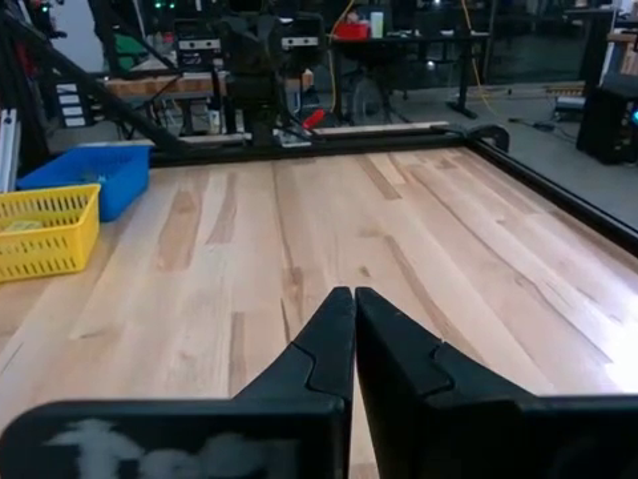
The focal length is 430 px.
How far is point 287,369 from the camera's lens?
6.6 centimetres

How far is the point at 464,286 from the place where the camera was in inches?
15.84

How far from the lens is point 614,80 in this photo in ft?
10.469

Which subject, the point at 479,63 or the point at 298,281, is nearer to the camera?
the point at 298,281

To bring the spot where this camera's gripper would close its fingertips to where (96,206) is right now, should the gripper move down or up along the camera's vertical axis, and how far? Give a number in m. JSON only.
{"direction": "up", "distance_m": 0.055}

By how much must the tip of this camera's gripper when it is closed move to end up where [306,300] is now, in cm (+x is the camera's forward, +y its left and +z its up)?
(28.2, 2.2, -3.6)

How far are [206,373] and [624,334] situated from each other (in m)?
0.324

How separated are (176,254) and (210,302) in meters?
0.103

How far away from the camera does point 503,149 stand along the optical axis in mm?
768

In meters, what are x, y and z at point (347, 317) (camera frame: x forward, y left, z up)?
(0.086, -0.006, -0.015)

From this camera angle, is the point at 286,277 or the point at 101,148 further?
the point at 101,148

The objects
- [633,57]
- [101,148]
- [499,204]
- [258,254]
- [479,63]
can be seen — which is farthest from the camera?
[479,63]

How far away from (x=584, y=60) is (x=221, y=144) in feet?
14.218

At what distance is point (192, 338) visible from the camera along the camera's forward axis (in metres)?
0.348

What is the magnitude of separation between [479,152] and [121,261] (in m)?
0.588

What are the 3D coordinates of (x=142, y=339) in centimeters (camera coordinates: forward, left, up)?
(34.8, 14.1, -8.0)

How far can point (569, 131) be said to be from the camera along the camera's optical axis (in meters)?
3.829

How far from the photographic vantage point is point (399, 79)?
4061mm

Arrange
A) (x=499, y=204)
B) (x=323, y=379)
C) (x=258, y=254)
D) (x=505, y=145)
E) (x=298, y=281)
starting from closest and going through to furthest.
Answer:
(x=323, y=379)
(x=298, y=281)
(x=258, y=254)
(x=499, y=204)
(x=505, y=145)

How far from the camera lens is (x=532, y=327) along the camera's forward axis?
1.145 feet

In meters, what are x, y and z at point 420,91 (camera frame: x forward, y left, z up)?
(4.650, -1.093, 1.594)

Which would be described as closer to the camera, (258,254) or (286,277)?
(286,277)

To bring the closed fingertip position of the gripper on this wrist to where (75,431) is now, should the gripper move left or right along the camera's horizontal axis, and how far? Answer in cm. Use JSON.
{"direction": "left", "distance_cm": 3.0}

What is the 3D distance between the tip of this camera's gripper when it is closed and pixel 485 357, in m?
0.251

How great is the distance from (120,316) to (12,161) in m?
0.408

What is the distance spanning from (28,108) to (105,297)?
1.424ft

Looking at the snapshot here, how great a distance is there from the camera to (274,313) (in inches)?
14.76
